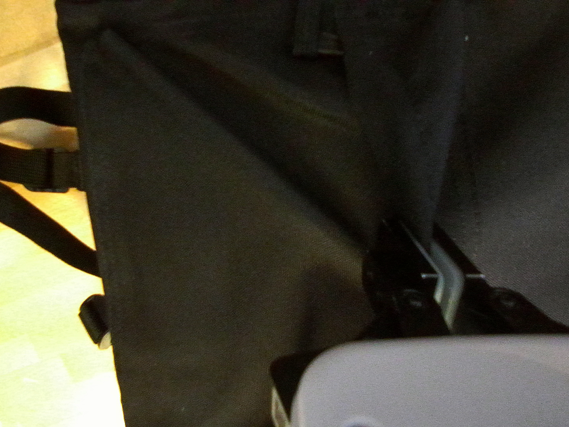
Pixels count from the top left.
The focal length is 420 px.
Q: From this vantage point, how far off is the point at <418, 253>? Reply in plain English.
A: The point at <418, 253> sits about 13.6 cm away.
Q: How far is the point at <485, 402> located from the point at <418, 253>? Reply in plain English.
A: Close to 6.6 cm.
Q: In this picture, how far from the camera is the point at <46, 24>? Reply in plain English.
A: 29.8 cm, roughly.
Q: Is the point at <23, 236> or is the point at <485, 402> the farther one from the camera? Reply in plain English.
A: The farther one is the point at <23, 236>.
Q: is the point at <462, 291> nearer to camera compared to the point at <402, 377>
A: no
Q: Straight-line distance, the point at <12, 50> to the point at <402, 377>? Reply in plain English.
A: It's about 35.0 cm.
